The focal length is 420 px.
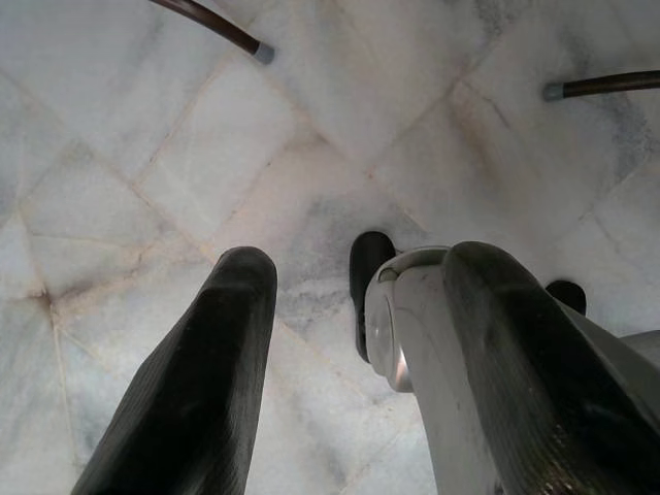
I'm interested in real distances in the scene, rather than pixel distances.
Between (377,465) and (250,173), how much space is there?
49.4 cm

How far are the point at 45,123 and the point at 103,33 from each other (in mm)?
162

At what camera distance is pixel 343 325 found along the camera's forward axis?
25.32 inches

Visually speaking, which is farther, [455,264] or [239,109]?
[239,109]

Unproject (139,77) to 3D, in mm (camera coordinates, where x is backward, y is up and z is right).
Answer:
(-632, 254, -291)

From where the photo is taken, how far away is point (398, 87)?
622mm

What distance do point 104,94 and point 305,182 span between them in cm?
33.2

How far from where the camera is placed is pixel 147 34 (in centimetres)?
63.2

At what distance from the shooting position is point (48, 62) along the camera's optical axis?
2.081 feet

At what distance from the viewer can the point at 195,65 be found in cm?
63.1

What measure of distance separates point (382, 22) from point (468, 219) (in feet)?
1.045

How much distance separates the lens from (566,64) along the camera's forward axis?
61.4 cm

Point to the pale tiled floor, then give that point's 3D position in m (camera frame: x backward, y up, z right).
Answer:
(155, 155), at (-0.634, 0.138, -0.268)

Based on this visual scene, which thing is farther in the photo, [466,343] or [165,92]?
[165,92]

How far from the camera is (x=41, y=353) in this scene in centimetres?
65.8

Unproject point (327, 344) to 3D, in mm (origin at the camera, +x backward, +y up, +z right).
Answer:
(-645, -151, -8)

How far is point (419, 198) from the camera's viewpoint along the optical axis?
0.629m
